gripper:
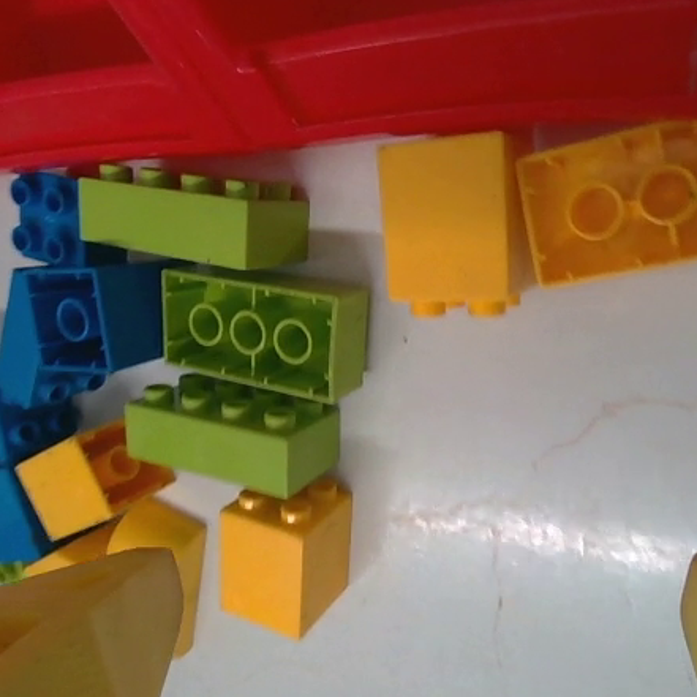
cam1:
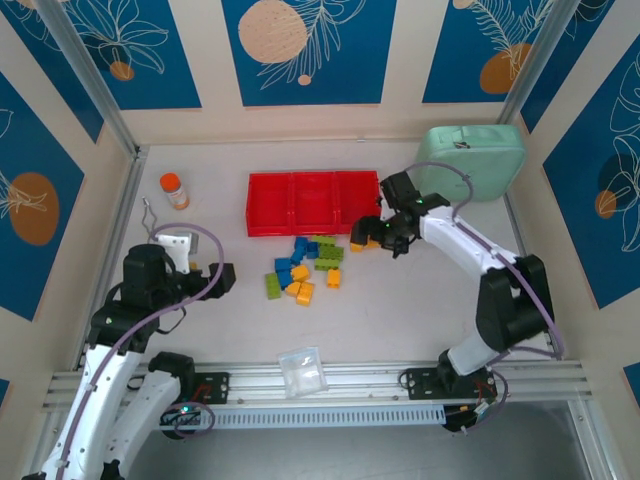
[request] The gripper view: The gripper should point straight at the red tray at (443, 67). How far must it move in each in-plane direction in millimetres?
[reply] Right 2 millimeters and up 69 millimeters.
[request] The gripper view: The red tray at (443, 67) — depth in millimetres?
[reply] About 132 millimeters.
